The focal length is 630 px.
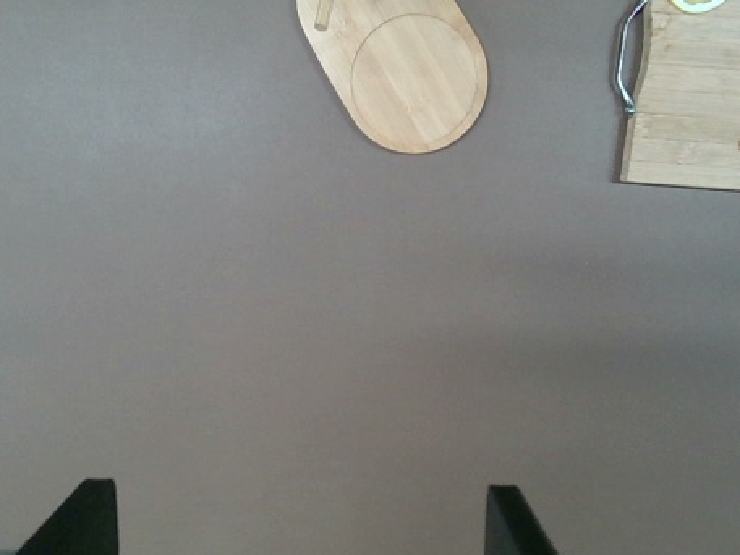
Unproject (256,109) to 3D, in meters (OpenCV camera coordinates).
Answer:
(-0.111, -0.164, 0.606)

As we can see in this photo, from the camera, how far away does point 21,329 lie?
2.091 ft

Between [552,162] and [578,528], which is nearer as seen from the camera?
[552,162]

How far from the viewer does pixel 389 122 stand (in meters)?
0.601

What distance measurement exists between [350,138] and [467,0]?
16.8 centimetres

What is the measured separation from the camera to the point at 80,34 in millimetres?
591

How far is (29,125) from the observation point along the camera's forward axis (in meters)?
0.603

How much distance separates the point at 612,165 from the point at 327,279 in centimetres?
30.1

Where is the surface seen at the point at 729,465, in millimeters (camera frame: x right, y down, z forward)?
(381, 200, 678)

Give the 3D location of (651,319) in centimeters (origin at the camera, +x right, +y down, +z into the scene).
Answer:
(28.6, 4.3, 64.9)

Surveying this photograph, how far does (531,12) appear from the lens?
597mm

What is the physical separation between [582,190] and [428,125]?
0.543 ft

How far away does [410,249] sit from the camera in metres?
0.632

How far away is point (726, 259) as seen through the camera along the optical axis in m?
0.640

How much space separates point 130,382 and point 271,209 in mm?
237

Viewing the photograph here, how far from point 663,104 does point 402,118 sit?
0.244 meters

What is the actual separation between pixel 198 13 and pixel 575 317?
18.78 inches

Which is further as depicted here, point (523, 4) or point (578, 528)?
point (578, 528)

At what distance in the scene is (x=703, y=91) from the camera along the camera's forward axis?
1.956 feet

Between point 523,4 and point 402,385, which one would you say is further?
point 402,385

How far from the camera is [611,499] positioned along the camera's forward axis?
0.682 meters
